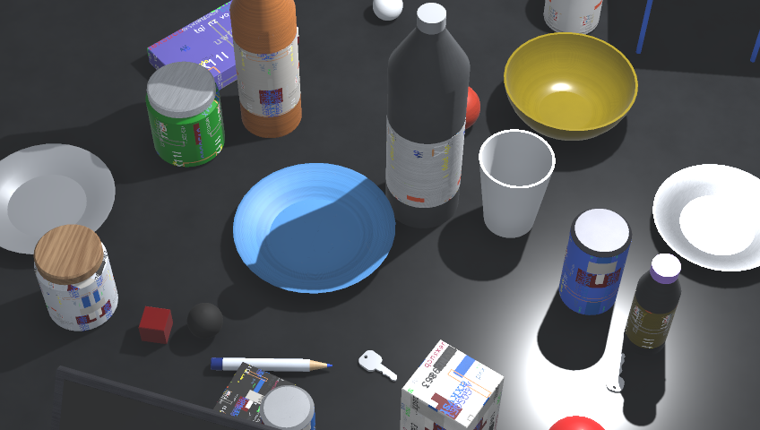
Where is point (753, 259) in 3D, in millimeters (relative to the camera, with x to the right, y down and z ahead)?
(431, 51, 1573)

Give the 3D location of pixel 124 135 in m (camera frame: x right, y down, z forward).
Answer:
(-0.319, -0.099, 1.699)

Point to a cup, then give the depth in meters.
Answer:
(516,168), 1.603 meters

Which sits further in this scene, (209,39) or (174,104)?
(209,39)

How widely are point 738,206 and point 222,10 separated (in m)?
0.70

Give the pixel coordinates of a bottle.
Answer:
(653, 306)

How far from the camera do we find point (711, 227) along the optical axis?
161.4 cm

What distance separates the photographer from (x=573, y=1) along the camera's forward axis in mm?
1754

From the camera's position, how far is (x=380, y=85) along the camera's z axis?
1.75 meters

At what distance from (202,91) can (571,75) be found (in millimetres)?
478

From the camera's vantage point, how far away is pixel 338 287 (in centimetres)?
153.7

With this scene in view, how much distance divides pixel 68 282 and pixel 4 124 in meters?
0.35

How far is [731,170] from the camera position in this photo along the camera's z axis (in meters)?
1.65

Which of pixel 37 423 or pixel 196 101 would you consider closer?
pixel 37 423

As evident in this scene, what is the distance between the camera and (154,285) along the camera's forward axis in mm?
1563

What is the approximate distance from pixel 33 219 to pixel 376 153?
42.0cm

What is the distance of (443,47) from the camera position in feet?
4.63

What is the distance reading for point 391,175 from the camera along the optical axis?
157.0 centimetres

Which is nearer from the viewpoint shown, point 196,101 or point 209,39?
point 196,101
